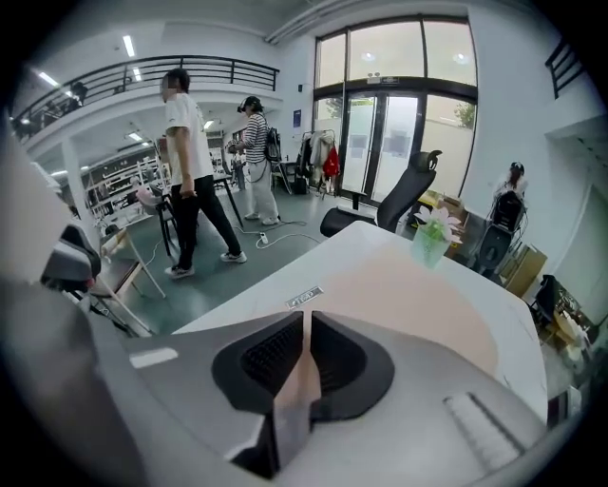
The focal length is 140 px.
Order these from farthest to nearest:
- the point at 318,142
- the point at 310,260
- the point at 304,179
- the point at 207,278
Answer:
the point at 304,179, the point at 318,142, the point at 207,278, the point at 310,260

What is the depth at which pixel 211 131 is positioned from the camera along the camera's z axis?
4348 mm

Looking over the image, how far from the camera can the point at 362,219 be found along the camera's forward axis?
0.835m

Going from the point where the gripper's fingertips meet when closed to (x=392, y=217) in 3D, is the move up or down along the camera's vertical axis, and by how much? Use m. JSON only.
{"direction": "up", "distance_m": 0.204}

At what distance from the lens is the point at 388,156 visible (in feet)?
7.443

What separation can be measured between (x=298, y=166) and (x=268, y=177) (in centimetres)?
194.0

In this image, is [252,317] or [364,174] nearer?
[252,317]

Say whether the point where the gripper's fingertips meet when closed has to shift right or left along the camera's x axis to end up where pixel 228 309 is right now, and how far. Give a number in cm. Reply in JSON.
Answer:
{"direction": "left", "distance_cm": 11.7}

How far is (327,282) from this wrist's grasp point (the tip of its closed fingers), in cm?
15.7

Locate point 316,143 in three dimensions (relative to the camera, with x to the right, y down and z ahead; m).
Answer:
(0.210, -1.988, 2.593)

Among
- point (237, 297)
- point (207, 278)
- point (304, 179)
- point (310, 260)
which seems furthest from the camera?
point (304, 179)

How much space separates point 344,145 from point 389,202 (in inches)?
97.40

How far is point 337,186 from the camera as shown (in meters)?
3.171

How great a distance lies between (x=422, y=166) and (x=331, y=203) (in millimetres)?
2149

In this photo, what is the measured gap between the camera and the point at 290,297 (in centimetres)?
22.7

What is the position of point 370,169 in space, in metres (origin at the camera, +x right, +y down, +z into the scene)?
(1.316, -1.442, 2.605)

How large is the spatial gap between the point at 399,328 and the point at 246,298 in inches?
9.77

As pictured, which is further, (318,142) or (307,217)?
(318,142)

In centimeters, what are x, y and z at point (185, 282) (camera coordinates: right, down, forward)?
(-110.5, 38.2, 105.0)

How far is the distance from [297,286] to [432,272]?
1.054ft

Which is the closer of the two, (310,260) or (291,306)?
(291,306)

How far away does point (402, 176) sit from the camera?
1014 millimetres

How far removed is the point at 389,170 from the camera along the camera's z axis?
7.784 ft

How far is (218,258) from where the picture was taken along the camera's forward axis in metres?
1.357

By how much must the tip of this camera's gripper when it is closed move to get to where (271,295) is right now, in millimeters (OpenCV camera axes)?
(-52, 40, 121)

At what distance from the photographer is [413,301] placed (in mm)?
212

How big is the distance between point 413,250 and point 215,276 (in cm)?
142.3
